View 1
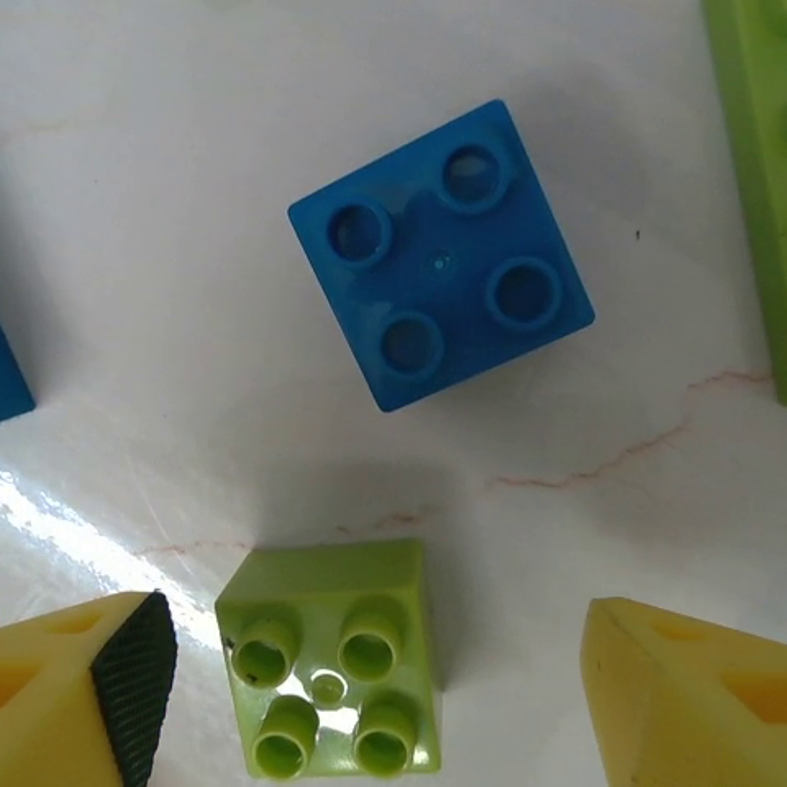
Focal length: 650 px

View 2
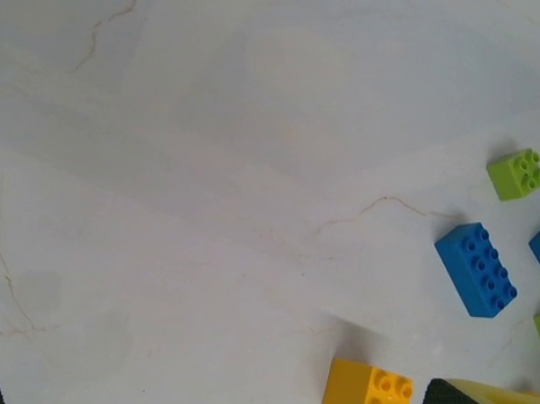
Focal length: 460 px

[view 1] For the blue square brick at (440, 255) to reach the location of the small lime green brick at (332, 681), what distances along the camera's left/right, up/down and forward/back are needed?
15 millimetres to the left, 61 millimetres down, 15 millimetres forward.
